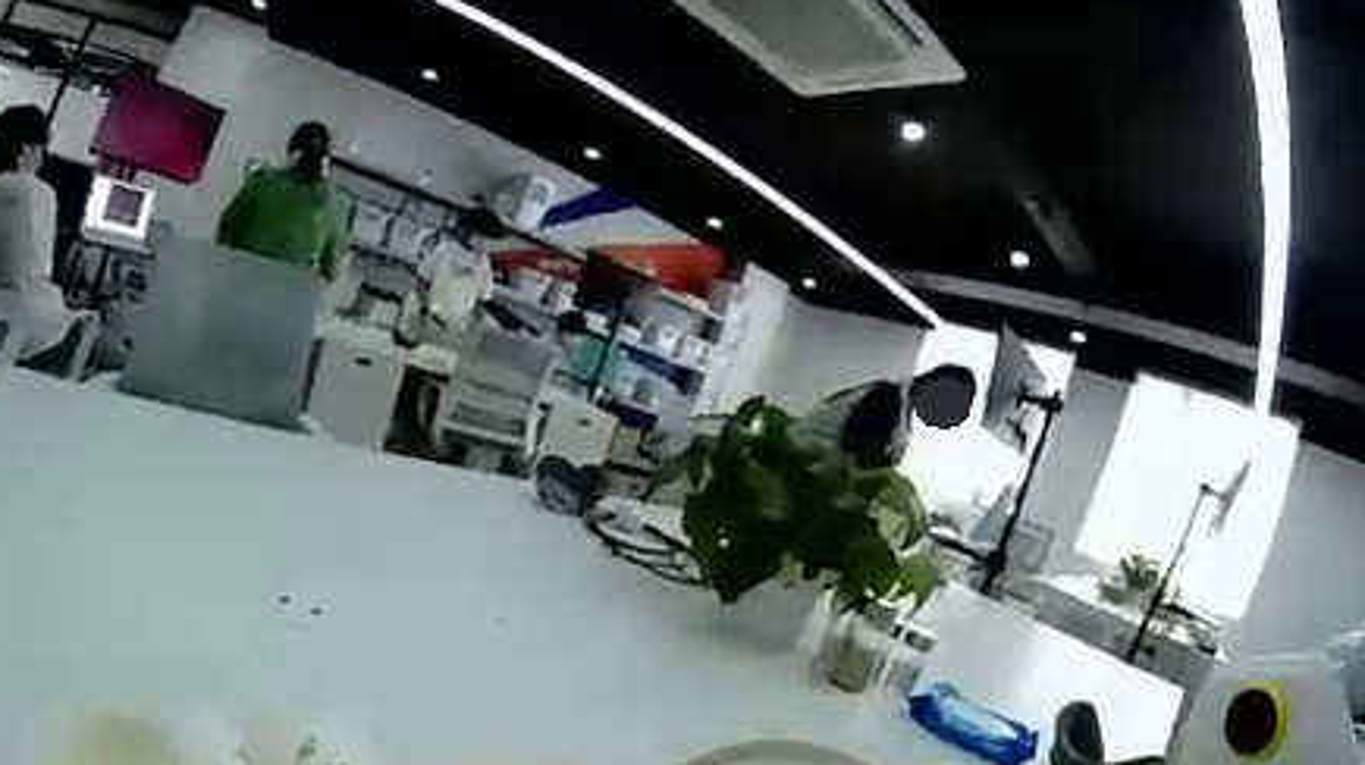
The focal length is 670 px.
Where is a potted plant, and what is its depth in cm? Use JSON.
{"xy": [789, 522], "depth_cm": 79.7}
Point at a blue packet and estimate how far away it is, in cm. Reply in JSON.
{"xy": [958, 719], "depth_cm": 75.1}
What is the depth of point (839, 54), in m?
2.316
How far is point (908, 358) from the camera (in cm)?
600.5
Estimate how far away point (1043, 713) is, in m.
0.952
